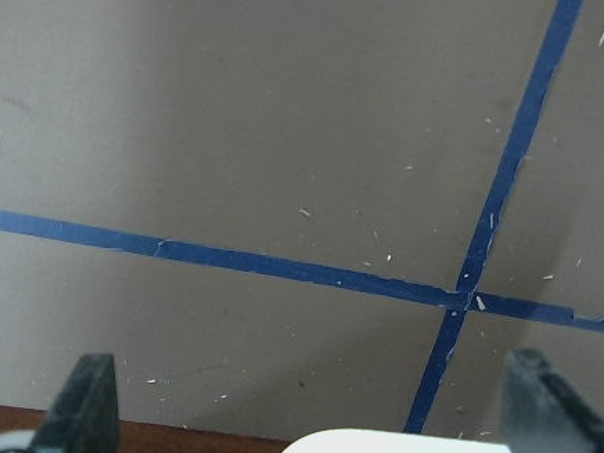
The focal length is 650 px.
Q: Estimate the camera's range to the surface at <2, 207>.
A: 27.8 centimeters.
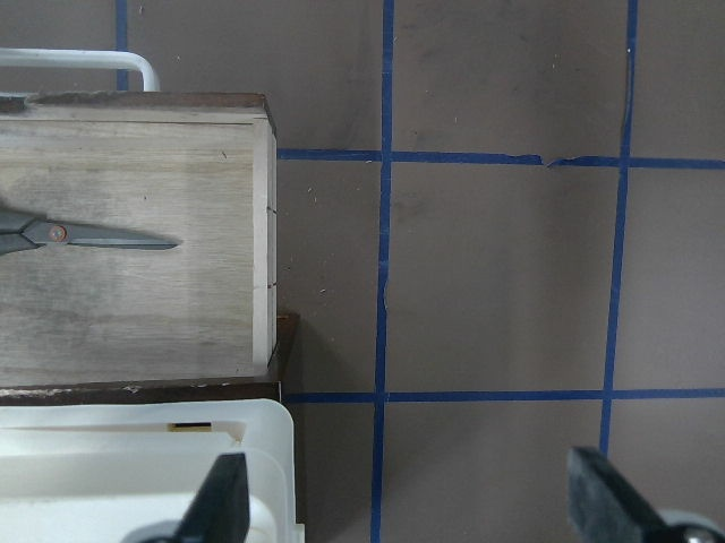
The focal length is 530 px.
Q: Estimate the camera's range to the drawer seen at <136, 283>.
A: 37.7 centimeters.
